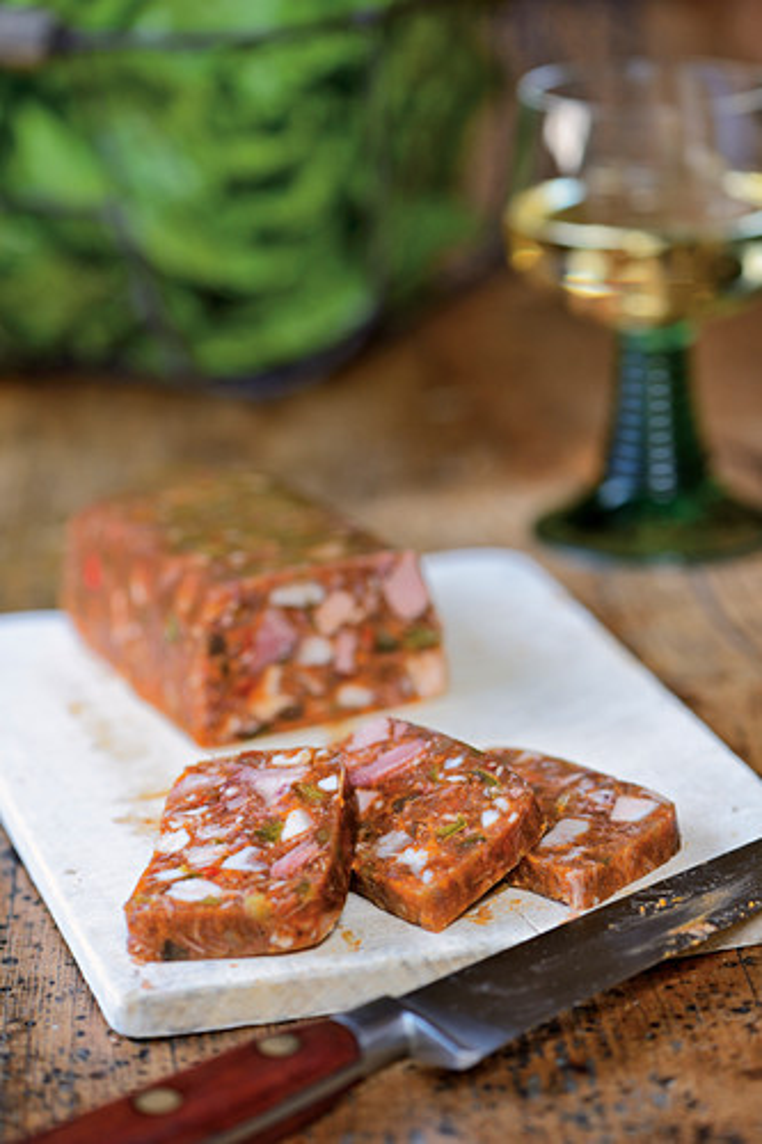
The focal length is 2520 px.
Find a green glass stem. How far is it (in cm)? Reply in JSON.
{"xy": [653, 422], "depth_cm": 76.5}
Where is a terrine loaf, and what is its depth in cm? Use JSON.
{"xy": [250, 605], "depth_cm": 63.6}
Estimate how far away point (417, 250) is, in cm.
92.8
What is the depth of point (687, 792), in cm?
61.1
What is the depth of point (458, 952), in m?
0.56
